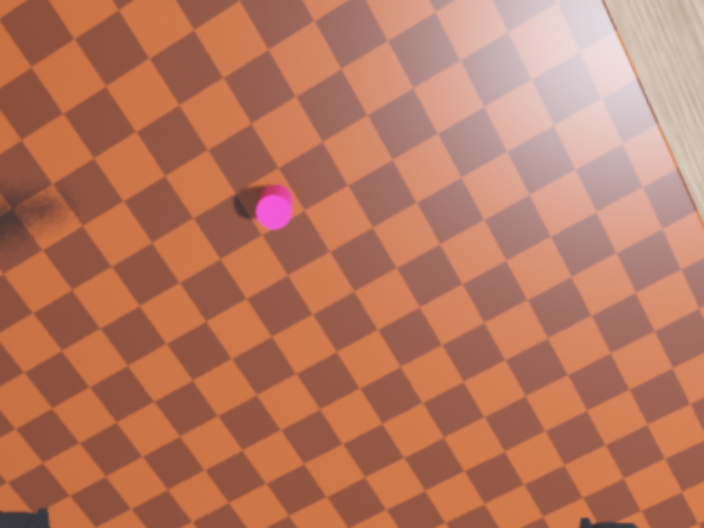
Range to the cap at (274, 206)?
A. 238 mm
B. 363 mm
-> B. 363 mm
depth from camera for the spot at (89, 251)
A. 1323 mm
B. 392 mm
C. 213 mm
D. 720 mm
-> B. 392 mm
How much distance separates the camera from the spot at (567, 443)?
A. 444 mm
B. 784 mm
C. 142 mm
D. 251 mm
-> A. 444 mm
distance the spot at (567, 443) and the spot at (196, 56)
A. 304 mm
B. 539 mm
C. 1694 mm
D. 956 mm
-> A. 304 mm
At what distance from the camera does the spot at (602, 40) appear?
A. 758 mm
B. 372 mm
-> B. 372 mm
